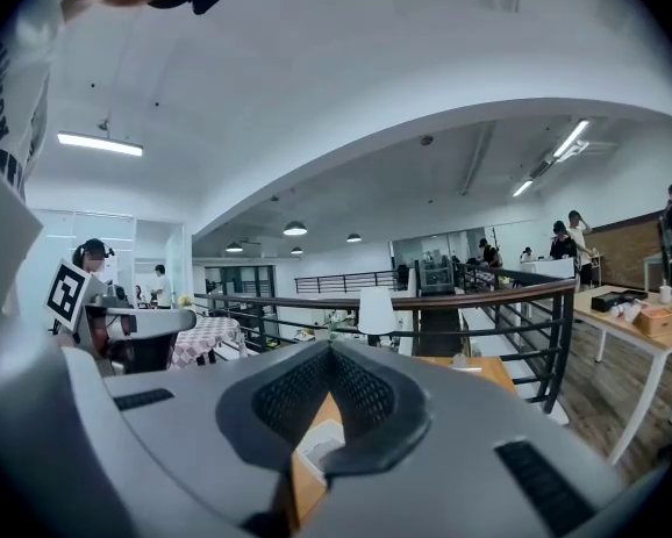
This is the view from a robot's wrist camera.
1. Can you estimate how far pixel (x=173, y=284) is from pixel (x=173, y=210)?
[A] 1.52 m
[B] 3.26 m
A
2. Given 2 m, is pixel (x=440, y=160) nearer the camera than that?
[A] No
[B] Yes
A
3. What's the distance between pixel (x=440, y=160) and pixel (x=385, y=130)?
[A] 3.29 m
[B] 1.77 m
A
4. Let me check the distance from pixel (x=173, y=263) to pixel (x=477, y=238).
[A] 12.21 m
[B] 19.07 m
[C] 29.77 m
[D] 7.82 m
D
